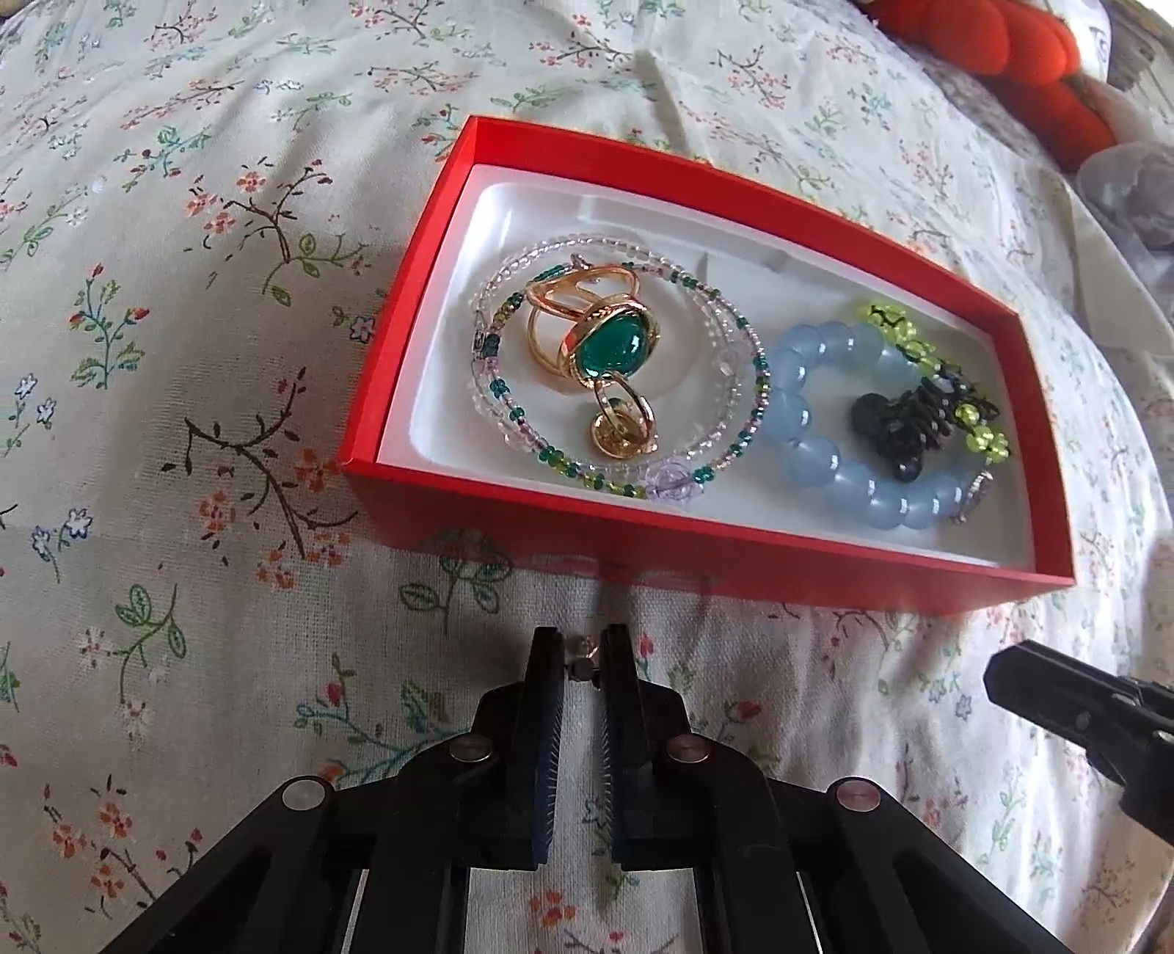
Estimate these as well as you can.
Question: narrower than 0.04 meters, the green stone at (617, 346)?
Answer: yes

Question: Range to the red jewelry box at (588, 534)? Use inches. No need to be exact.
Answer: It's roughly 4 inches from the lens.

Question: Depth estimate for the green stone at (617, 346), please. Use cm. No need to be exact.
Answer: Its depth is about 10 centimeters.

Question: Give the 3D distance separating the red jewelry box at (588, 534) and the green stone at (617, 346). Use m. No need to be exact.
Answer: ~0.04 meters

